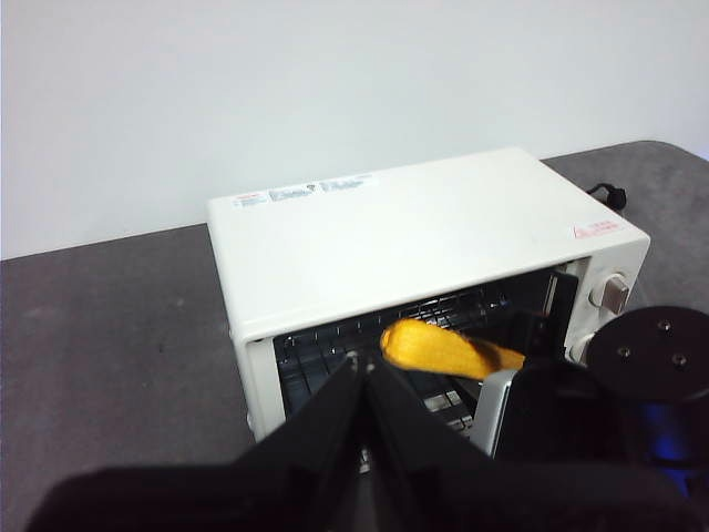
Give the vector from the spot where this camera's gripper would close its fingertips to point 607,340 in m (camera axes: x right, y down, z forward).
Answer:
(0.113, 0.005, 0.112)

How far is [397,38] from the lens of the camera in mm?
777

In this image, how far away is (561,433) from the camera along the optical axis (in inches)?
9.22

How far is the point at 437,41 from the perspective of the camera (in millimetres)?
801

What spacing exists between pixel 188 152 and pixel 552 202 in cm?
54.8

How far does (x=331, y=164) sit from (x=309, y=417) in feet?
2.605

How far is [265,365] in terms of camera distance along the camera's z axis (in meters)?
0.368

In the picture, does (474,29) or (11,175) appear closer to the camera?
(11,175)

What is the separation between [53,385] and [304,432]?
2.000 ft

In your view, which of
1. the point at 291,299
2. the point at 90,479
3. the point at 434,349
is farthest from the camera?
the point at 291,299

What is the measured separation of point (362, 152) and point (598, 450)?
70.6cm

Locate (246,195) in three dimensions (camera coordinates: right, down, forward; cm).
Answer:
(-11.6, -7.1, 50.3)

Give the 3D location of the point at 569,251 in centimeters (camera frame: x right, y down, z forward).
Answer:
(17.0, -1.3, 41.4)

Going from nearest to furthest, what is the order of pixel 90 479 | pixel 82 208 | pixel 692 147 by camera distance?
pixel 90 479 < pixel 82 208 < pixel 692 147

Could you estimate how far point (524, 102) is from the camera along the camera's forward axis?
3.007ft

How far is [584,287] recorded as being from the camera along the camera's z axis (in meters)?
0.439

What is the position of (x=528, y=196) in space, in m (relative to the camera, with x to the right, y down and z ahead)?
(0.161, -0.068, 0.488)

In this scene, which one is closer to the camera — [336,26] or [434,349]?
[434,349]

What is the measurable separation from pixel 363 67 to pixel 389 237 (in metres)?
0.451

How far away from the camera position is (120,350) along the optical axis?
2.040 feet

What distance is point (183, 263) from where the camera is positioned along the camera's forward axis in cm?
76.2

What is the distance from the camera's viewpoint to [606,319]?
1.563 ft

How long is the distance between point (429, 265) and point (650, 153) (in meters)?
0.815

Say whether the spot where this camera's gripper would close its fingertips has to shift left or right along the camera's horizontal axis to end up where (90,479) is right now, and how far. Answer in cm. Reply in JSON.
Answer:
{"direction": "left", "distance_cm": 3.1}

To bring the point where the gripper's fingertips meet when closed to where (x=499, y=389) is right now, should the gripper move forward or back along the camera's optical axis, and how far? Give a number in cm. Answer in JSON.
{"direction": "forward", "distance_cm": 12.0}

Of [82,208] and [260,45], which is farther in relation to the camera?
[82,208]

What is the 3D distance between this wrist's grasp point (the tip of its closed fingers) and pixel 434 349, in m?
0.182
